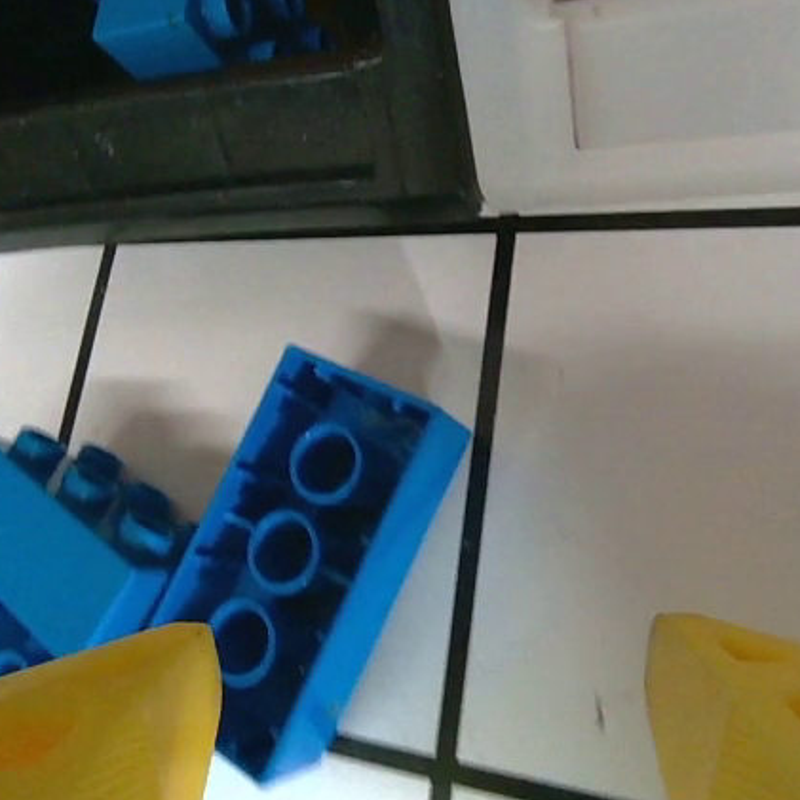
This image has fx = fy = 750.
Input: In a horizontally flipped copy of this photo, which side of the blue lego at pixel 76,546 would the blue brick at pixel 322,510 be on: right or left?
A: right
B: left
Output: B
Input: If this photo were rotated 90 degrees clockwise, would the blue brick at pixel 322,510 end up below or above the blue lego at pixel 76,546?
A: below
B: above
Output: A
